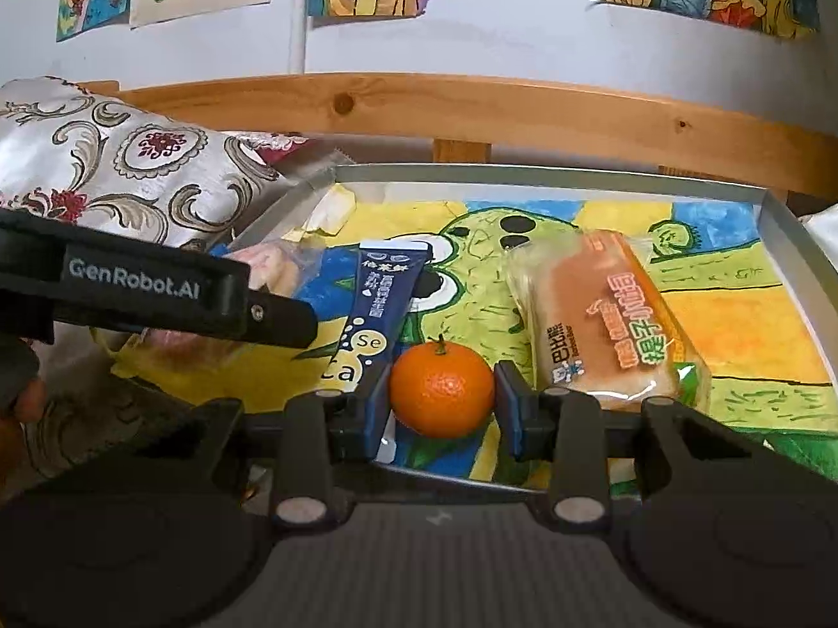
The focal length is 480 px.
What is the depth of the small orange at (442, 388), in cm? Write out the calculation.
Actual size ~ 2.9 cm
Edge pixels: (442, 339), (442, 439)
Size in pixels = 439 - 339 = 100 px
Depth = focal length * actual size / size in pixels = 480 * 2.9 / 100 = 13.9 cm
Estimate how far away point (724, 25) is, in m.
0.34
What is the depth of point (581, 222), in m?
0.32
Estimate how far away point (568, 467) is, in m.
0.07
